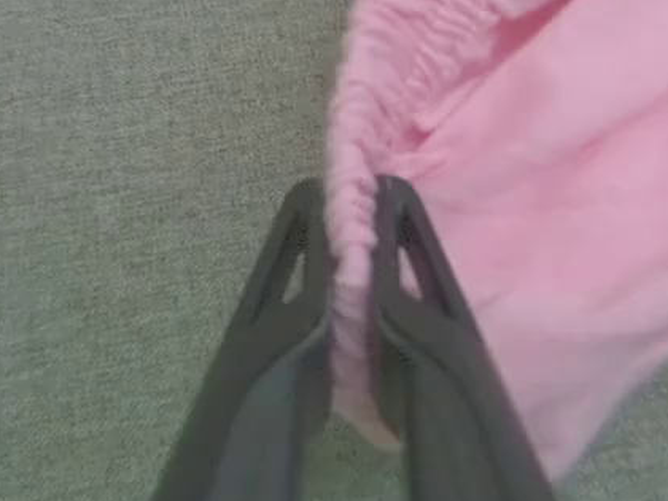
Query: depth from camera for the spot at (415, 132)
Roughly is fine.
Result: It's 12 cm away.
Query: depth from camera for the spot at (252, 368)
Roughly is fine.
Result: It's 8 cm away.
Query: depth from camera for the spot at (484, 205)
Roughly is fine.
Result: It's 13 cm away.
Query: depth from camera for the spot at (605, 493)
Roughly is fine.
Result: It's 13 cm away.
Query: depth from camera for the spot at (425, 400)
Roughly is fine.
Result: It's 7 cm away.
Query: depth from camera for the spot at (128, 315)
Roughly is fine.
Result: It's 14 cm away.
